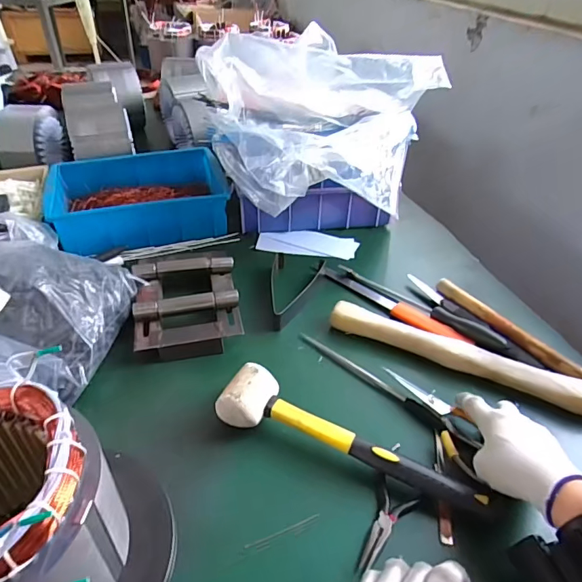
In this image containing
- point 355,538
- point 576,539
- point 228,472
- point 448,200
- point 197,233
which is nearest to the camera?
point 576,539

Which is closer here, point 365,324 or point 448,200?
point 365,324

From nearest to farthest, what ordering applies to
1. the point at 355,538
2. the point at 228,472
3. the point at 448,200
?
the point at 355,538
the point at 228,472
the point at 448,200

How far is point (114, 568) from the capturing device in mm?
321

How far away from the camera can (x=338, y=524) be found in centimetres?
40.8

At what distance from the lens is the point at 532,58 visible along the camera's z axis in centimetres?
101.3

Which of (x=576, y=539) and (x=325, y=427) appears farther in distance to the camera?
(x=325, y=427)

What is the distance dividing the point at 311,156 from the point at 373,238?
245mm

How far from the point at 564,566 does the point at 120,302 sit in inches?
20.88

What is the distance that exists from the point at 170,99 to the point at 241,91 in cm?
50.4

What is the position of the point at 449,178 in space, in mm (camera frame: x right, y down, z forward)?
(497, -355, 1386)

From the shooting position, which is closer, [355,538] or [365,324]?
[355,538]

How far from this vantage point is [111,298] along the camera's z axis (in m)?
0.568

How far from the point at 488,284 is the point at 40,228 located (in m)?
0.702

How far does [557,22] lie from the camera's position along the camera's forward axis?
1026mm

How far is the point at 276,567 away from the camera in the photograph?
38.1cm

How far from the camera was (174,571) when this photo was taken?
369mm

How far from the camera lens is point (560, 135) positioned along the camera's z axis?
39.14 inches

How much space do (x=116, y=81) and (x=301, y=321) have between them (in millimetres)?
869

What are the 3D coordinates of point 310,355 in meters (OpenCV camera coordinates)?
(0.025, 0.083, 0.570)

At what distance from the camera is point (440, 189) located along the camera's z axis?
1428mm

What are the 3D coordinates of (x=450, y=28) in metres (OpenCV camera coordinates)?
(0.442, -0.727, 1.221)

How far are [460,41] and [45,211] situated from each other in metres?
1.130
